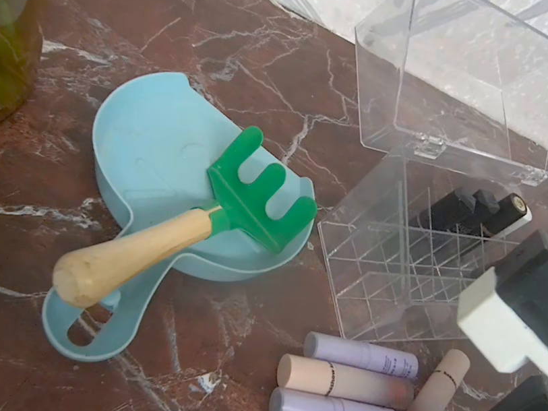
Looking through the camera, the point at column 123, row 73 is about 32.5 cm away.
Looking through the camera, the point at column 278, row 235 is about 30.0 cm away.
Looking through the camera, the point at column 501, row 296 is about 16.1 cm away.
Looking through the camera, the point at column 363, row 152 is about 41.5 cm away.
Looking through the camera, the point at column 516, row 283 is about 15.8 cm away.
Looking through the camera, the point at column 207, row 9 is about 40.7 cm away.
In camera coordinates, the point at column 107, row 132 has a depth of 28.3 cm.
